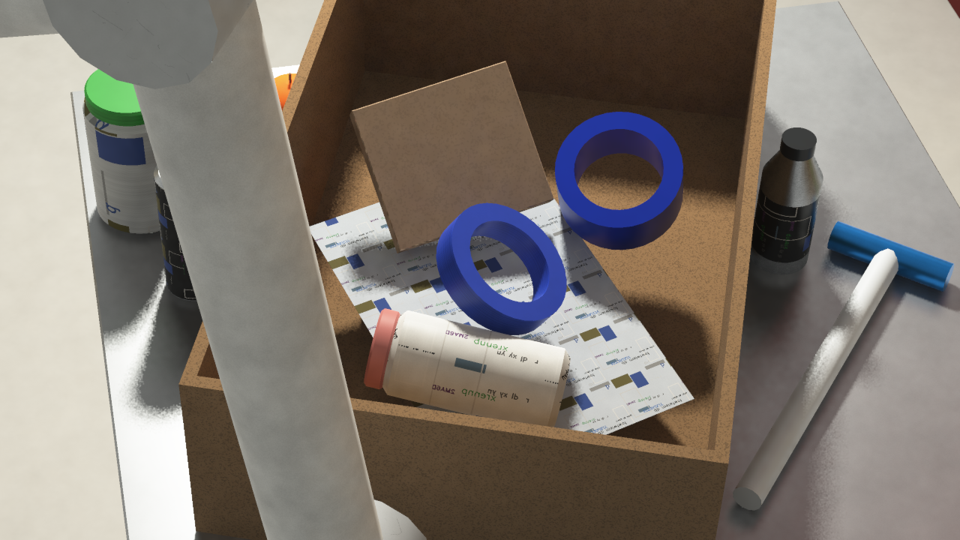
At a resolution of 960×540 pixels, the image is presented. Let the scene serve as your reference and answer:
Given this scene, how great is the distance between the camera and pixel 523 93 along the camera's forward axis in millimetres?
1965

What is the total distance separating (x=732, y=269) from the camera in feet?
5.351

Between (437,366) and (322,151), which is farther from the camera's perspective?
(322,151)

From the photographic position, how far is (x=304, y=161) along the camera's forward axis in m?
1.743

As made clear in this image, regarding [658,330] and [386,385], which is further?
[658,330]

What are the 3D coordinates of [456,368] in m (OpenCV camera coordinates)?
(-0.018, 0.076, 1.546)

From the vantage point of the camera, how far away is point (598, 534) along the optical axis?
1.487m

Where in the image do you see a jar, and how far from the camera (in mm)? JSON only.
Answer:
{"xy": [466, 368], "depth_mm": 1546}

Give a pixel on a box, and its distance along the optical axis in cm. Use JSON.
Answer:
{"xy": [450, 154], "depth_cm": 169.1}

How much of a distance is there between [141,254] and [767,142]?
607 mm

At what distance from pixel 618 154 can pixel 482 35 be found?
0.176 m

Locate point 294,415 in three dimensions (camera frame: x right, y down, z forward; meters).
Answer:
(-0.111, 0.087, 1.195)

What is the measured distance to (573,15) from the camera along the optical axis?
6.216 ft

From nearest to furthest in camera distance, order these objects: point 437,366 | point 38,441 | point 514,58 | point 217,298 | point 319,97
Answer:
point 217,298 → point 437,366 → point 319,97 → point 514,58 → point 38,441

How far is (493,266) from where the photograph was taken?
1700 mm

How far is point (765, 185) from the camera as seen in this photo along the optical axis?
174.2cm

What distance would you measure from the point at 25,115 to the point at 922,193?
1901 mm

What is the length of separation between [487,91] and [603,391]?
10.97 inches

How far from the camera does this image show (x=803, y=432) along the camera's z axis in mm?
1641
